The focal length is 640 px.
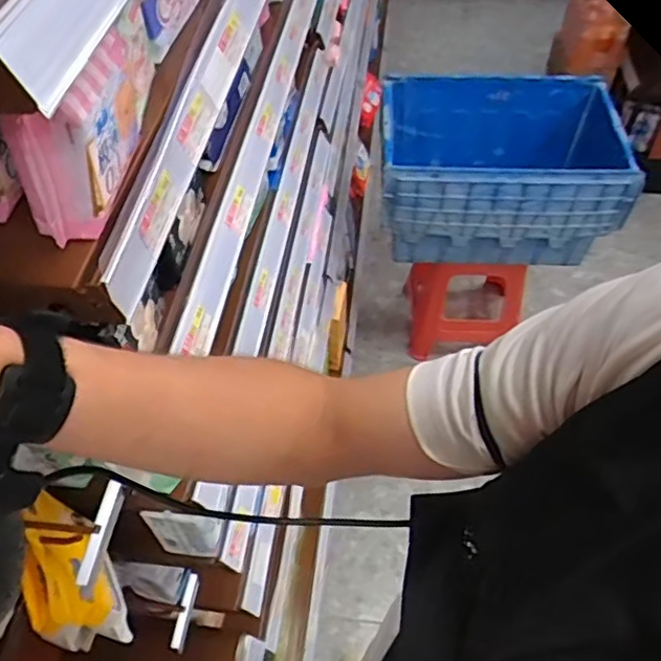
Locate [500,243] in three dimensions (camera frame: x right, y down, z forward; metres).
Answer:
(0.442, -0.226, 1.669)

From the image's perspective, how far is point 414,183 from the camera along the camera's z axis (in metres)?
1.510

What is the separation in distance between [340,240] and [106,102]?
5.251ft

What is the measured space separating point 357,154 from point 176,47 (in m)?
1.755

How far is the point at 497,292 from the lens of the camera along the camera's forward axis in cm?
226.2

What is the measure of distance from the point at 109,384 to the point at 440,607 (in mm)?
243

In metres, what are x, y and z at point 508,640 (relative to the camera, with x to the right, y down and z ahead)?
(0.084, 0.147, 0.305)

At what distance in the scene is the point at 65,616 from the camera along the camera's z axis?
509 millimetres

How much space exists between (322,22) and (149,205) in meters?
0.909

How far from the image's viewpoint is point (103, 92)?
373 millimetres

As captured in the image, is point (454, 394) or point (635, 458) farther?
point (454, 394)

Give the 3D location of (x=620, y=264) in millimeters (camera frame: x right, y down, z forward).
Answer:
(1082, -246, 2389)

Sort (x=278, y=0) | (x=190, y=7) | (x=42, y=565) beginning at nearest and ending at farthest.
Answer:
(x=42, y=565)
(x=190, y=7)
(x=278, y=0)

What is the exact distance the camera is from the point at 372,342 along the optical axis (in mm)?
2126

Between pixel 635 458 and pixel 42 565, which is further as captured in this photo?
pixel 42 565

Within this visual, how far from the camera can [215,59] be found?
57.0 cm

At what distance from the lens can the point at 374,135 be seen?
247.5cm

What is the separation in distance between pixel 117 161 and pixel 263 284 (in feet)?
1.464

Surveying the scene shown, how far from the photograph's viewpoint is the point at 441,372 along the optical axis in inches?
15.42

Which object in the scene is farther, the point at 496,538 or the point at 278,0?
the point at 278,0

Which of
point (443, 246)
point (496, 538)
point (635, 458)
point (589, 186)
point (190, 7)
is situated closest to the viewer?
point (635, 458)

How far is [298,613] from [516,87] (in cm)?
143.3

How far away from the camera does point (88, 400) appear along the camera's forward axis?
29.6cm
